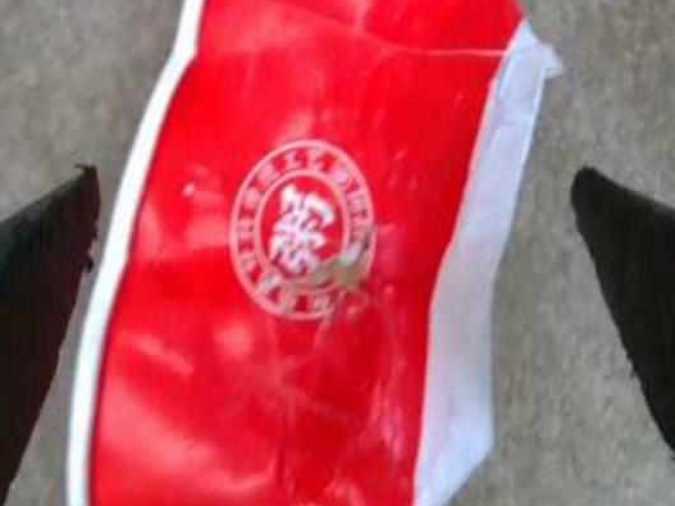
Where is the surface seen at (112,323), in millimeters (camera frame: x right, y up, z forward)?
(-56, -13, 153)

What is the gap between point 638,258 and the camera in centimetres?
11.4

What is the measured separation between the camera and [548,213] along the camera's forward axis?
0.225 m

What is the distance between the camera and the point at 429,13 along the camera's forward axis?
169mm

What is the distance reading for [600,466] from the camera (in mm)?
222

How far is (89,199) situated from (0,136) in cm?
7.5

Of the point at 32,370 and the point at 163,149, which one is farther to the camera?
the point at 163,149

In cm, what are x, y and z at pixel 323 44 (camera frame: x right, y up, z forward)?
(-0.4, 4.2, 16.5)

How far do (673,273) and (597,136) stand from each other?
0.455 ft

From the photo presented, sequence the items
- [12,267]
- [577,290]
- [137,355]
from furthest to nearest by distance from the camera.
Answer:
[577,290] → [137,355] → [12,267]

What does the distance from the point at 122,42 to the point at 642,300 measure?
0.155 metres

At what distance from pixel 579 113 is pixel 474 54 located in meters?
0.082

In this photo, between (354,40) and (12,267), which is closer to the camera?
(12,267)

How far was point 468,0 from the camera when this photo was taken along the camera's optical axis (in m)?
0.171

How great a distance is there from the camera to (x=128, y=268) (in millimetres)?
155

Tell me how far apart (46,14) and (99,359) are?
0.292ft

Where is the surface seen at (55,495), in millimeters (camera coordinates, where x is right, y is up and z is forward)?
(-81, -52, 176)

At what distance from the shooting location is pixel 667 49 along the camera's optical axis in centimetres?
24.5

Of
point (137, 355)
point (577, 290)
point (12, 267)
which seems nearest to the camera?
point (12, 267)

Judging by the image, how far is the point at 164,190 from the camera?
6.19 inches

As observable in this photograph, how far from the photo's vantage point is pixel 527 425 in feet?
0.709

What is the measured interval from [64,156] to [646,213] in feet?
0.509
